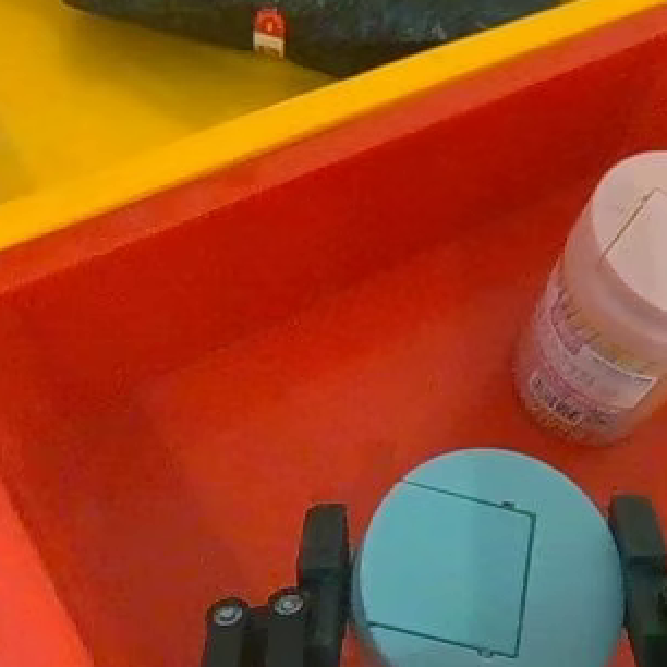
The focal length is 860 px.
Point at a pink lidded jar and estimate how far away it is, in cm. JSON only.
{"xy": [644, 293], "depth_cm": 19.1}
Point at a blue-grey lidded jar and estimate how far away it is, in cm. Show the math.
Position in the image: (484, 589)
Endpoints: (352, 579), (620, 579)
Size in pixels = 620 - 352 = 268 px
True size ≈ 4.8 cm
Distance = focal length · true size / size in pixels = 860 · 4.8 / 268 = 15.4 cm
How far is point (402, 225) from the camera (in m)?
0.251
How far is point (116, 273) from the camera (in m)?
0.192
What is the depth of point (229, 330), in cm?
24.4
